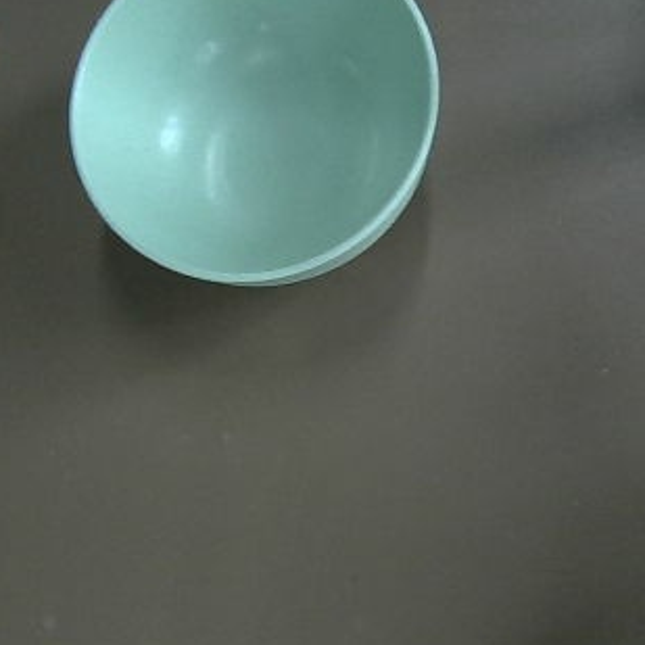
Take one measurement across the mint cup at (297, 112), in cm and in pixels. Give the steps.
Physical size ≈ 13.4 cm
Edges: (78, 68), (431, 139)
Apparent size = √((431 - 78)² + (139 - 68)²) = 360 px
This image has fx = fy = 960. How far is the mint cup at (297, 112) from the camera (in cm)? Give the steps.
Depth = focal length · physical size / apparent size = 960 · 13.4 / 360 = 35.7 cm
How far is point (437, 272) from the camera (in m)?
0.381
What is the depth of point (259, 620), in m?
0.368
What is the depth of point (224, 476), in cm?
37.9
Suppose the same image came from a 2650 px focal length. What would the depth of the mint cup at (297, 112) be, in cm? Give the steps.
Depth = focal length · physical size / apparent size = 2650 · 13.4 / 360 = 98.6 cm
